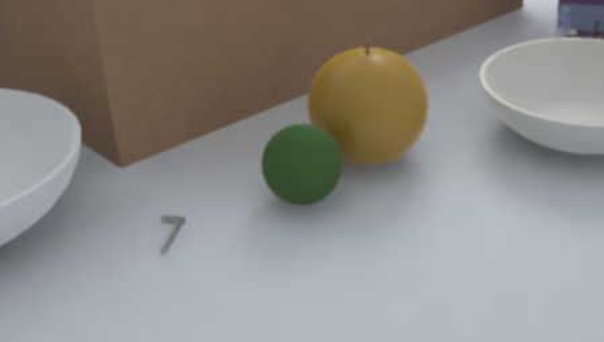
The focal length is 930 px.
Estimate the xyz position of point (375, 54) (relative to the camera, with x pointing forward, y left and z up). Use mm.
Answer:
(549, -44, 68)

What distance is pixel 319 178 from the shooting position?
51.1cm

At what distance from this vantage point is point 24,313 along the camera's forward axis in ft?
1.51

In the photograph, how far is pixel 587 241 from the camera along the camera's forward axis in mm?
489

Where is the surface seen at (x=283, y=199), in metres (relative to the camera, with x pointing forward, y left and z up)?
(0.527, 0.010, -0.016)

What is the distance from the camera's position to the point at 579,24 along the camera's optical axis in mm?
727

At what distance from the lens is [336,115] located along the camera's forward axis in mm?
537

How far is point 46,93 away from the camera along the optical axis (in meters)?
0.63

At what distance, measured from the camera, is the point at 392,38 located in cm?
70.6

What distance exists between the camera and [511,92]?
2.041ft
